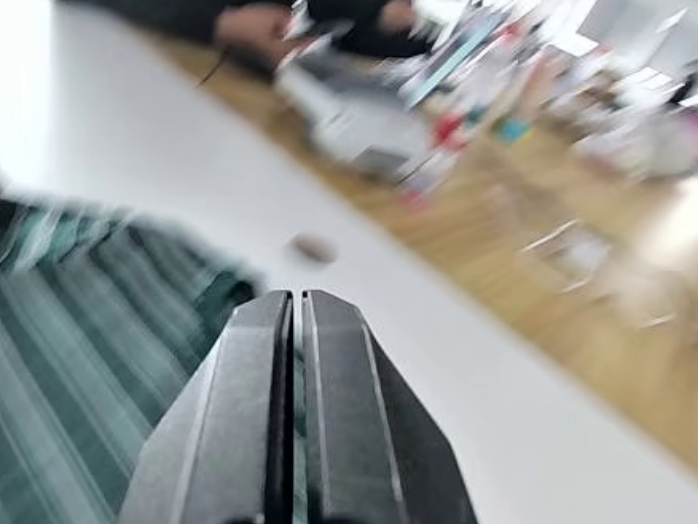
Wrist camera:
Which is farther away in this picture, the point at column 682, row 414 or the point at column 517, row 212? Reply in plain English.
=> From the camera's viewpoint, the farther of the point at column 682, row 414 and the point at column 517, row 212 is the point at column 517, row 212.
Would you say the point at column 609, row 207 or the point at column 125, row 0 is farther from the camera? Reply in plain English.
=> Of the two, the point at column 609, row 207 and the point at column 125, row 0, the farther is the point at column 609, row 207.
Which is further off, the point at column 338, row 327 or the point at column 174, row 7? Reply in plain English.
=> Comparing the point at column 338, row 327 with the point at column 174, row 7, the object at greater depth is the point at column 174, row 7.
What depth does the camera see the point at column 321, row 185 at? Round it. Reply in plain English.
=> Along the camera's viewing axis, the point at column 321, row 185 is 0.60 m out.
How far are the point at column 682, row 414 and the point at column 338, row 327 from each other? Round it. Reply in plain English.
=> From the point at column 682, row 414 to the point at column 338, row 327 it is 0.56 m.
